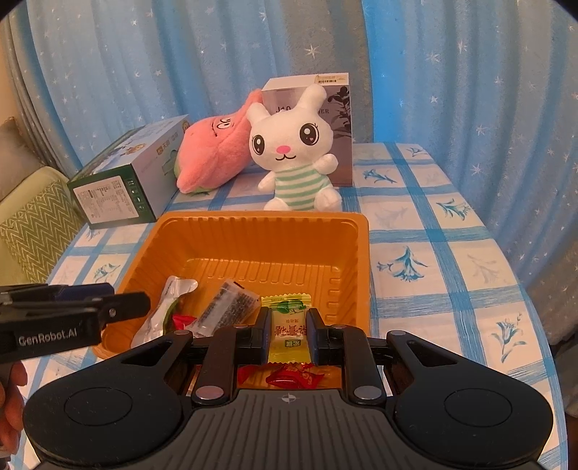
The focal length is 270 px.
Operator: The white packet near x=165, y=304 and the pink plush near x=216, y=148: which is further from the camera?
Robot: The pink plush is more distant.
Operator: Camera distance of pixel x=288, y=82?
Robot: Approximately 37 centimetres.
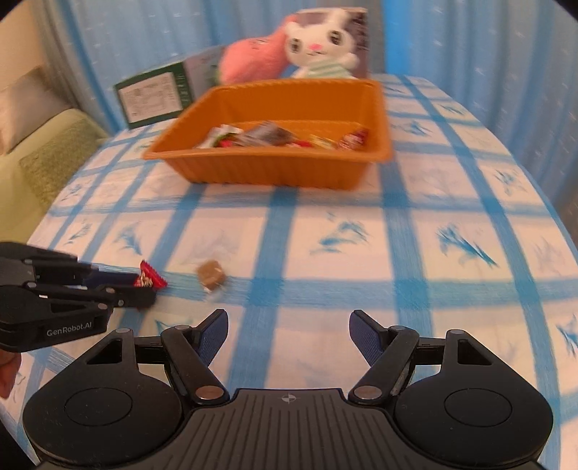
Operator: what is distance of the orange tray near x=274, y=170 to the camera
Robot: It's 27 centimetres away.
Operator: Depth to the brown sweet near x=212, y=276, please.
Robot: Roughly 22 centimetres.
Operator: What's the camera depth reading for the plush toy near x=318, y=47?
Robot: Approximately 37 centimetres.
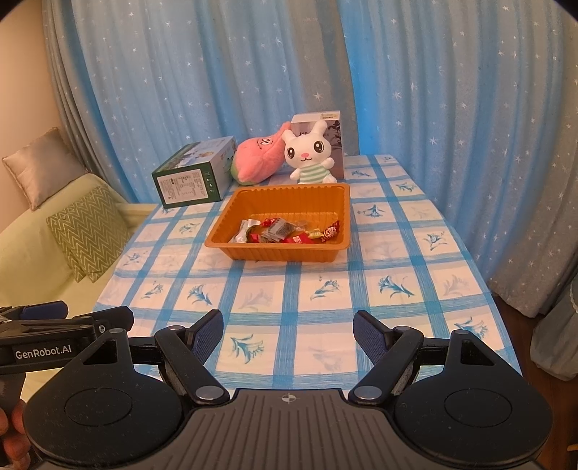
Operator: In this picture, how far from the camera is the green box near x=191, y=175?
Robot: Roughly 73 centimetres from the viewpoint.
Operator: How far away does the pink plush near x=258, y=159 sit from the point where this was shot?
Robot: 75 centimetres from the camera.
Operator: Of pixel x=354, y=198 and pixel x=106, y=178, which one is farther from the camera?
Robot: Farther: pixel x=106, y=178
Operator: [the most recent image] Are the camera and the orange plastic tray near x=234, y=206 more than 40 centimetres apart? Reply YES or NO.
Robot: YES.
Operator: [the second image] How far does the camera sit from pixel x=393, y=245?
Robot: Estimated at 23 centimetres.
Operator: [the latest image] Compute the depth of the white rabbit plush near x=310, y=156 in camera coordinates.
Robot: Maybe 65 centimetres.
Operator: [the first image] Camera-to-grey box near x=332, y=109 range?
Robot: It's roughly 36 centimetres from the lens.
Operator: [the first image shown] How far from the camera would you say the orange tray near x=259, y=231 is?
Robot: Roughly 33 centimetres from the viewpoint.
